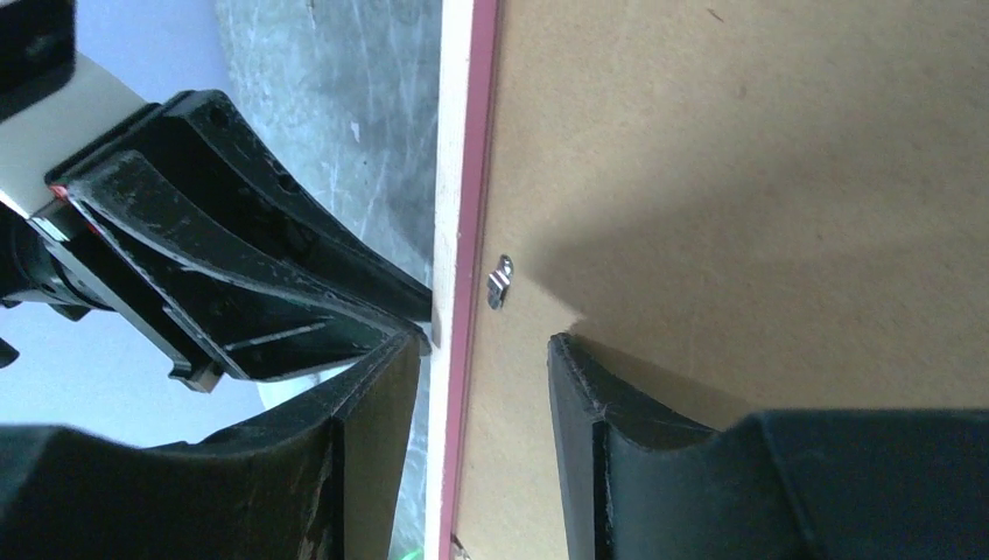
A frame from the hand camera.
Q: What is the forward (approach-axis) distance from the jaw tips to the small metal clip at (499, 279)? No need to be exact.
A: 3 cm.
